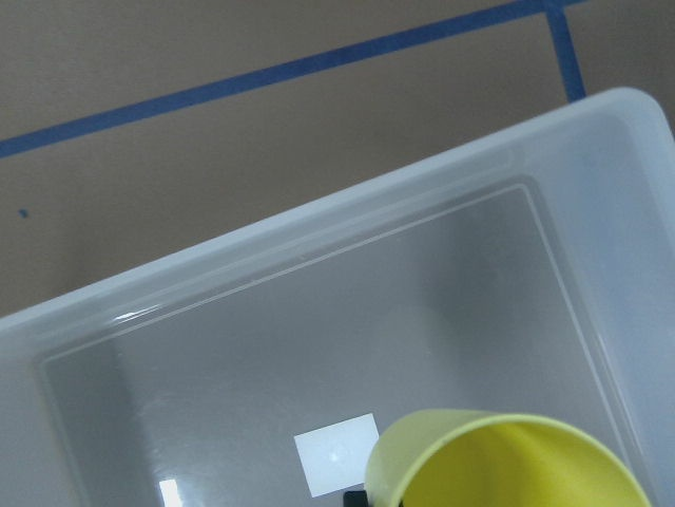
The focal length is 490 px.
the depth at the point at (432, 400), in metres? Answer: I'd say 0.266 m.
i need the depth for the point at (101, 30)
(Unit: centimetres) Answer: Estimated at 28.3 cm.
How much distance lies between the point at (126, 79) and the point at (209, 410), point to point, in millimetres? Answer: My estimate is 193 mm.
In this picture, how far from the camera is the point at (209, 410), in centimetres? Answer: Its depth is about 27.2 cm.
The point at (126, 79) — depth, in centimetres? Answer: About 28.1 cm.
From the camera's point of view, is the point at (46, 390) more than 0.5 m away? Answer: No.
